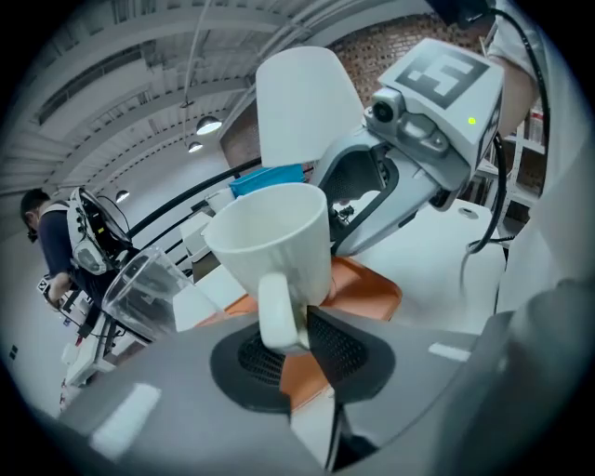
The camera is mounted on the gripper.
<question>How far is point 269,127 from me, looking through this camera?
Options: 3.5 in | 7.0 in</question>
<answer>7.0 in</answer>
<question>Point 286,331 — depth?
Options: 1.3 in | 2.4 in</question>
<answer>2.4 in</answer>
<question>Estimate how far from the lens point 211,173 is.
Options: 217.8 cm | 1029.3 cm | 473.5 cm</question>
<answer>473.5 cm</answer>
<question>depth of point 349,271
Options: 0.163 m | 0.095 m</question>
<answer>0.163 m</answer>
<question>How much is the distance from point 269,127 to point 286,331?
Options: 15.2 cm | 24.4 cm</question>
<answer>24.4 cm</answer>
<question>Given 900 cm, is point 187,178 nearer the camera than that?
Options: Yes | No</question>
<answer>Yes</answer>
